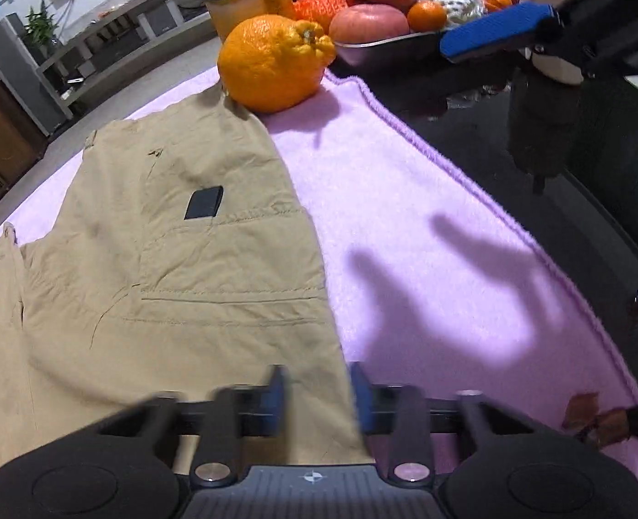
depth to the pink towel at column 428, row 206 (cm): 20.3
range to the spot at column 255, row 69 (cm): 23.6
the khaki trousers at column 185, row 261 camera depth (cm): 20.1
the spot at column 426, row 125 minus the spot at column 195, row 325 depth (cm): 7.3
line length the khaki trousers at column 185, row 261 to the pink towel at column 428, row 206 (cm): 15.4
the spot at column 163, row 241 observed depth (cm): 22.0
distance camera to the spot at column 347, row 303 (cm): 17.9
the spot at column 417, row 181 z distance from camera (cm): 21.6
